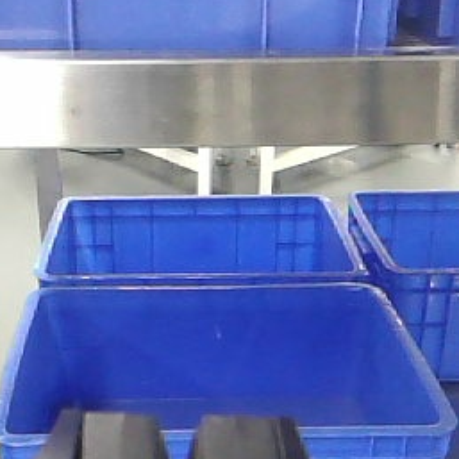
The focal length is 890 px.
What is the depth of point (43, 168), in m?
1.392
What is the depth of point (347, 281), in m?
1.106
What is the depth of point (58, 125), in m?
0.598
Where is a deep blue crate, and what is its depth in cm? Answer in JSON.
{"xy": [318, 354], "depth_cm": 109.4}
